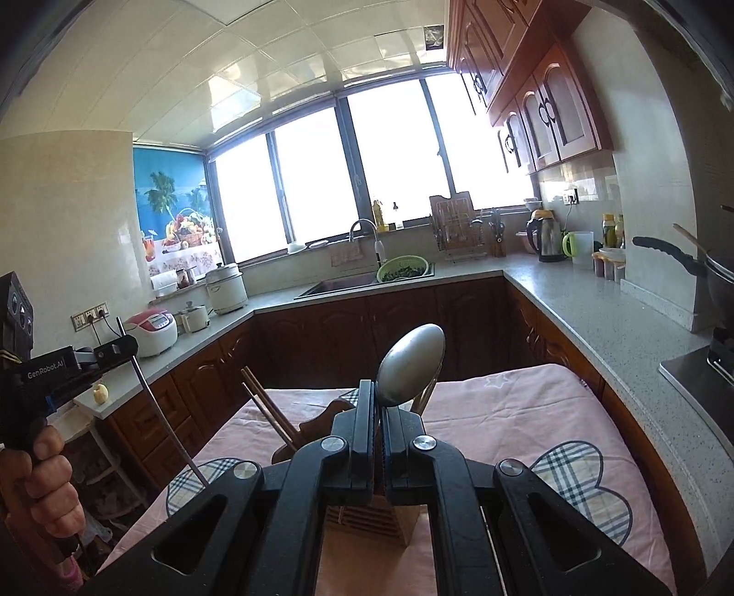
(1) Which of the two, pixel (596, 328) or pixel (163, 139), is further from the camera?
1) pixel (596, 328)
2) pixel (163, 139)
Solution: 2)
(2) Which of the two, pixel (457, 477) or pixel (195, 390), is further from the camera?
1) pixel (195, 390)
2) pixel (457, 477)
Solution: 1)
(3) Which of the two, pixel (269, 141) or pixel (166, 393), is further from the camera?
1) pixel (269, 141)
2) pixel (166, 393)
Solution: 1)
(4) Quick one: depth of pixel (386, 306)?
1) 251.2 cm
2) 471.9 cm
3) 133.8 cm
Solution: 3)
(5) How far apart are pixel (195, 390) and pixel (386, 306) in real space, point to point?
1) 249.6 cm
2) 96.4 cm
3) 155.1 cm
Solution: 2)
